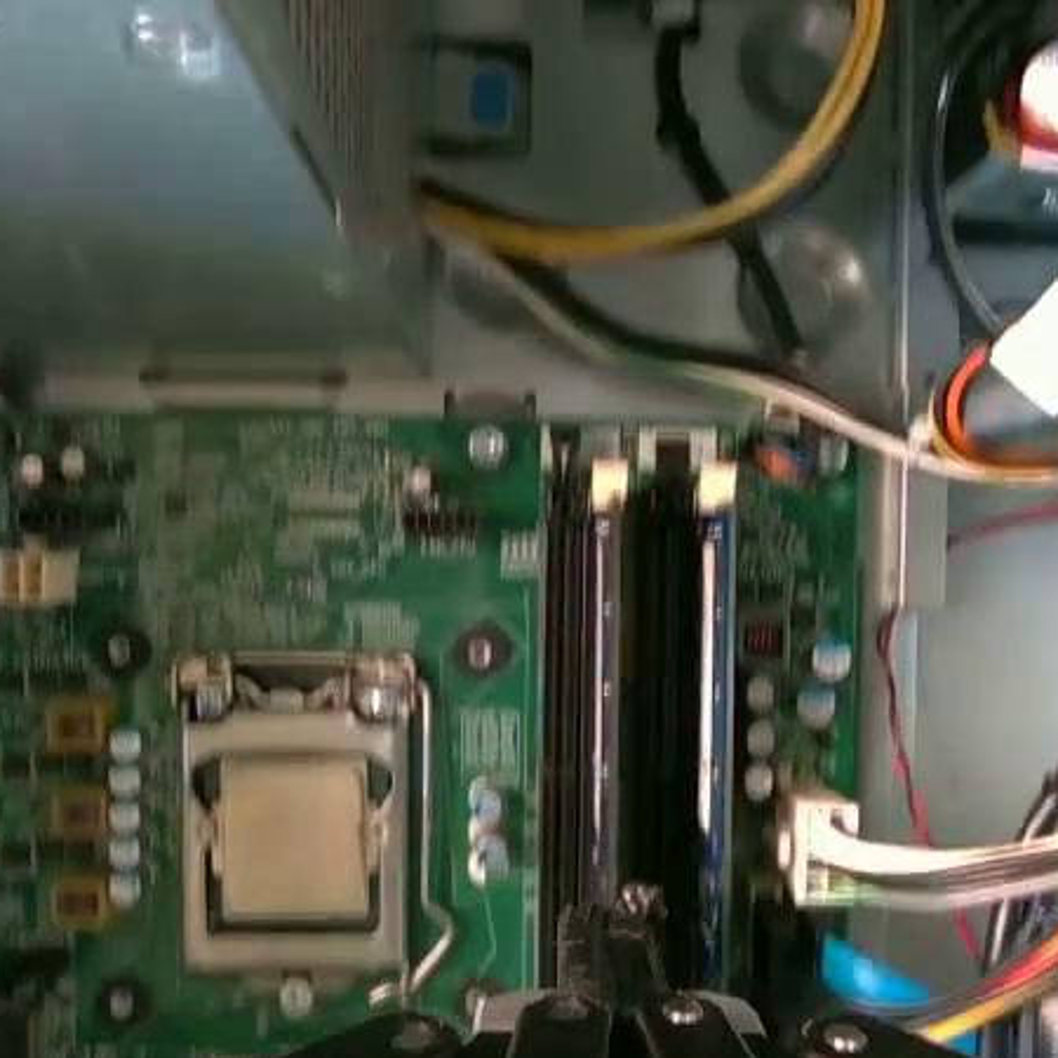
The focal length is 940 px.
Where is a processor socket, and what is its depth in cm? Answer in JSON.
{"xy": [299, 774], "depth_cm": 19.1}
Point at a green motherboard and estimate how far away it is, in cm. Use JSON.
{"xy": [179, 762], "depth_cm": 19.2}
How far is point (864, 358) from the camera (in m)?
0.21
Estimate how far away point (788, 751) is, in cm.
19.2
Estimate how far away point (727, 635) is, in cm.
17.6
